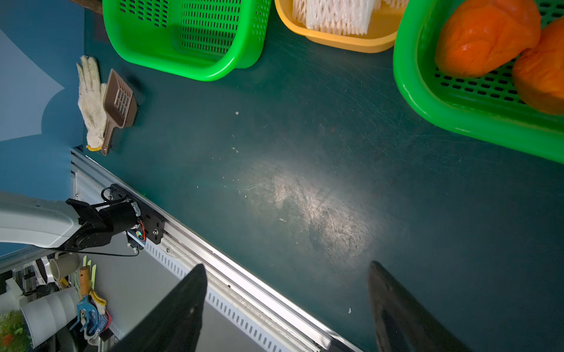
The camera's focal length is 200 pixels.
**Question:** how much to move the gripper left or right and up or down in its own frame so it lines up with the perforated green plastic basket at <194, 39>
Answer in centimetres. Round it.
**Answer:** 16 cm to the left, 12 cm up.

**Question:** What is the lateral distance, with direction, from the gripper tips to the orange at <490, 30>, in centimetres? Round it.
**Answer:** 17 cm to the right.

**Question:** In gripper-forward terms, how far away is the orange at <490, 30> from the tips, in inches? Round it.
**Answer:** 5 in.

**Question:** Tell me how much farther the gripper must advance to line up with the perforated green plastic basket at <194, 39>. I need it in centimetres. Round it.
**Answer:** 36 cm.

